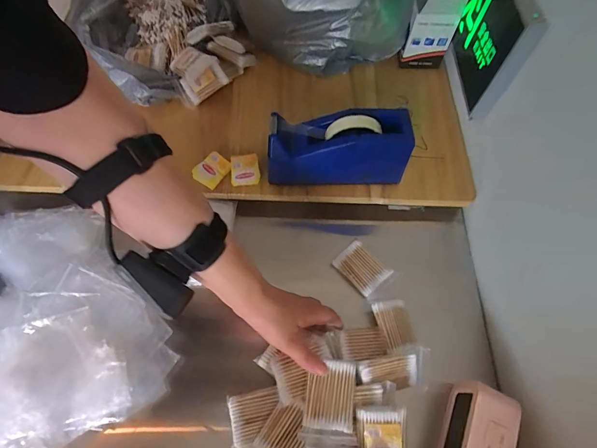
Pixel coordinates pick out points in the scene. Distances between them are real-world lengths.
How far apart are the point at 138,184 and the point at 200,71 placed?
379 mm

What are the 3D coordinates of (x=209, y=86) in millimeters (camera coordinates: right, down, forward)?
(-152, -235, 579)

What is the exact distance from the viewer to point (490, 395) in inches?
14.79

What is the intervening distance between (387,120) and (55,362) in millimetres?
520

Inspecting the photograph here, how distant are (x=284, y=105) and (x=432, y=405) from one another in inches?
21.97

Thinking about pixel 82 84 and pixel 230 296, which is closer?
pixel 82 84

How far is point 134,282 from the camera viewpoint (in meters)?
0.295

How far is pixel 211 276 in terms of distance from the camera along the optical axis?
1.072 feet

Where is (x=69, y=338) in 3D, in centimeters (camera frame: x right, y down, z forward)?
(-28.7, 14.4, 42.5)

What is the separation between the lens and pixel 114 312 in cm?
45.0

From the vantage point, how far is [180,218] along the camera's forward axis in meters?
0.294

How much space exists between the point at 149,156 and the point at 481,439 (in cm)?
43.1

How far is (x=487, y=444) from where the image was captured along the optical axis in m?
0.355

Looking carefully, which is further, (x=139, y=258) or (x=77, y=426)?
(x=77, y=426)

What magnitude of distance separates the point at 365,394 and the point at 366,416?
24 millimetres

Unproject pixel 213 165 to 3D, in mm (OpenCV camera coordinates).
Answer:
(-131, -90, 524)

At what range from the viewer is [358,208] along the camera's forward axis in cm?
55.5

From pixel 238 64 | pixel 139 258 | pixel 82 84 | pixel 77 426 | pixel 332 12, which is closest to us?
pixel 82 84

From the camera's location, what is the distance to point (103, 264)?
47.5 cm

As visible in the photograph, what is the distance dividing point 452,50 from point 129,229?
0.614 meters

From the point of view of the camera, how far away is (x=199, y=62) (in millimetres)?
580

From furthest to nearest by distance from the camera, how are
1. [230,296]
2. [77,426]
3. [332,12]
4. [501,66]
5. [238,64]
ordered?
1. [238,64]
2. [332,12]
3. [501,66]
4. [77,426]
5. [230,296]

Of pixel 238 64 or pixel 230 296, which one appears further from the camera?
pixel 238 64
